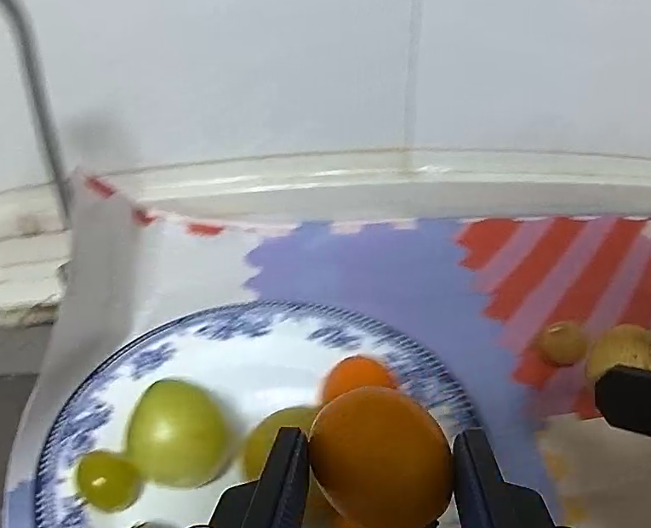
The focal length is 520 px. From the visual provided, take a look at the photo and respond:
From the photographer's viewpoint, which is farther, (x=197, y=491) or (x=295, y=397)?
(x=295, y=397)

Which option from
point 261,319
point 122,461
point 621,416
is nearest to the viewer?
point 621,416

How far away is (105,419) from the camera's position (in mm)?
253

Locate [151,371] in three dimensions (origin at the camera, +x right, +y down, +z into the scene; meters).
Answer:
(-0.100, 0.059, 0.280)

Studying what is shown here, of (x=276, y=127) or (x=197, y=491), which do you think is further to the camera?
(x=276, y=127)

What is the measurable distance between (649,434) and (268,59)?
31.7 cm

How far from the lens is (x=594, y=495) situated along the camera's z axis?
20.9cm

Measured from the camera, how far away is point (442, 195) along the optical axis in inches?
15.39

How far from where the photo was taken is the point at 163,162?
378 millimetres

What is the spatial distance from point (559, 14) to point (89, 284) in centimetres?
36.3

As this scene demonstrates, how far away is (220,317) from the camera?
312 millimetres

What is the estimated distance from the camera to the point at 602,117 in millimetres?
369

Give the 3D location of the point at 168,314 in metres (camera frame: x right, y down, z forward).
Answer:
(-0.105, 0.032, 0.338)

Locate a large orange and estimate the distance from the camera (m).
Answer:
(384, 470), 0.109 m

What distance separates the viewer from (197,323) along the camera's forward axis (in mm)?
308

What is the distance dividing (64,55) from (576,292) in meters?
0.402

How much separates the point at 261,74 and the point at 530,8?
19.5cm

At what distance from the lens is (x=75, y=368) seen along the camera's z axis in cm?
27.3
